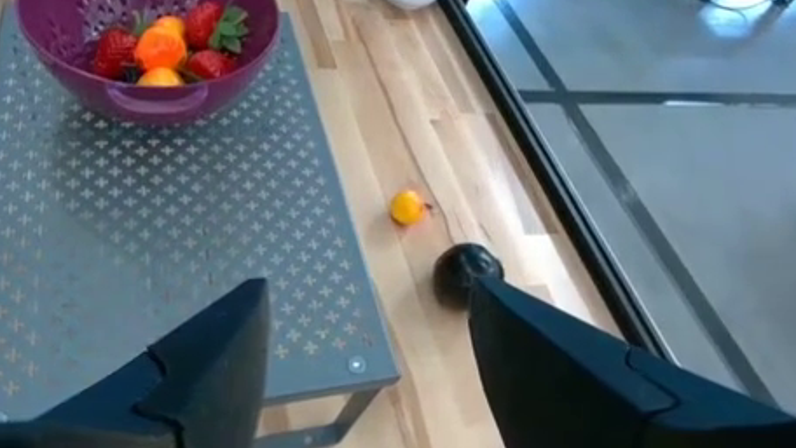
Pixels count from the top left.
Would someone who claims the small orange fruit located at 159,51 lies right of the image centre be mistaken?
yes
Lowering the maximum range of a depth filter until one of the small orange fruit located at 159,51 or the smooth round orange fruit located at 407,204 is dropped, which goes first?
the smooth round orange fruit
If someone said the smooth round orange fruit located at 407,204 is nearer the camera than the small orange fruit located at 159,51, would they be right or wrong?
wrong
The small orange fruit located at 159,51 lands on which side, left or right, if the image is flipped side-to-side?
right
